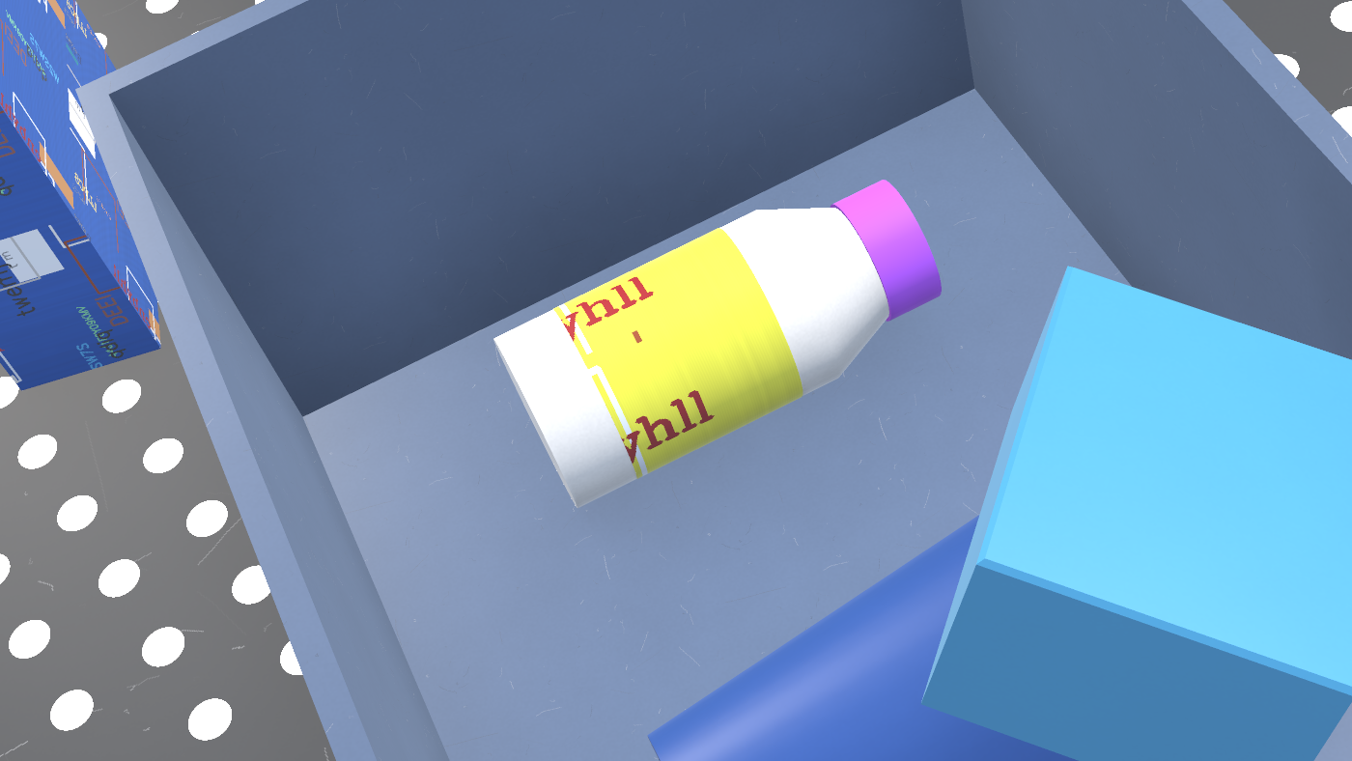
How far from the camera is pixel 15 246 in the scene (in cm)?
54.1

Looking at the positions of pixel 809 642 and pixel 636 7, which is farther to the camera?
pixel 636 7

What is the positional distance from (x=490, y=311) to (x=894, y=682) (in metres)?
0.191

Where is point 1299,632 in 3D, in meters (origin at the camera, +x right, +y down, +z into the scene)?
(0.093, 0.037, 0.334)

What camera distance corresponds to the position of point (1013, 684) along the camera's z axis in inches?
13.82

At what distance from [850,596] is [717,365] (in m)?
0.058

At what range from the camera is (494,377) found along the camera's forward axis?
547 mm

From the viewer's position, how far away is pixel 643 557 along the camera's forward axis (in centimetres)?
50.7

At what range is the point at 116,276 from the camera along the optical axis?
55.8cm

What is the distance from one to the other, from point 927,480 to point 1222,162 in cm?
10.8

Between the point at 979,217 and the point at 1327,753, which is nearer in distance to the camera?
the point at 1327,753

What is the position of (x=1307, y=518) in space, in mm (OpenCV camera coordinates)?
(98, 21, 349)

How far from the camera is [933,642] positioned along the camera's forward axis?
0.399 metres

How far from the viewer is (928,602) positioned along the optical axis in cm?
40.6

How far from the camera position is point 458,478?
0.531 meters

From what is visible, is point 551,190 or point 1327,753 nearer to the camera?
point 1327,753

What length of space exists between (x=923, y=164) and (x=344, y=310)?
148 millimetres
